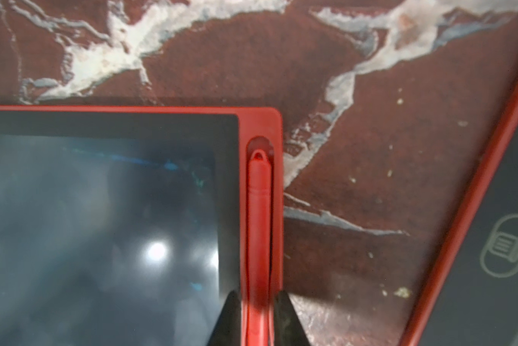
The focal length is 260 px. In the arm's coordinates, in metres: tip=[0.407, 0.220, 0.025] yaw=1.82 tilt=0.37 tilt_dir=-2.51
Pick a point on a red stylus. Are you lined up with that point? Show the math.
Red stylus: pixel (259, 232)
Where the gripper would land: (258, 300)
Offset right in the image ≈ 0.000 m
Offset up in the image ≈ 0.025 m
Image right, in the arm's axes = (cos(yaw), sin(yaw)) = (cos(1.82), sin(1.82)) = (-0.247, 0.969)
Image up, in the arm's axes = (-sin(yaw), cos(yaw)) = (-0.969, -0.247)
Move = offset right * image right + offset up * image up = 0.000 * (-0.247, 0.969) + 0.025 * (-0.969, -0.247) = (-0.024, -0.006) m
New position = tip + move = (0.407, 0.220) + (-0.024, -0.006) = (0.383, 0.214) m
Length of the move = sqrt((-0.024)^2 + (-0.006)^2) = 0.025 m
Lined up (within 0.02 m)? 0.025 >= 0.02, so no
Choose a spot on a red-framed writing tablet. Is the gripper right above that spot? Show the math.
Red-framed writing tablet: pixel (54, 229)
Where the gripper would land: (258, 300)
Offset right in the image ≈ -0.092 m
Offset up in the image ≈ 0.017 m
Image right, in the arm's axes = (cos(yaw), sin(yaw)) = (cos(1.82), sin(1.82)) = (-0.247, 0.969)
Image up, in the arm's axes = (-sin(yaw), cos(yaw)) = (-0.969, -0.247)
Move = offset right * image right + offset up * image up = -0.092 * (-0.247, 0.969) + 0.017 * (-0.969, -0.247) = (0.006, -0.093) m
New position = tip + move = (0.407, 0.220) + (0.006, -0.093) = (0.413, 0.127) m
Length of the move = sqrt(0.006^2 + (-0.093)^2) = 0.093 m
Lined up (within 0.02 m)? 0.093 >= 0.02, so no
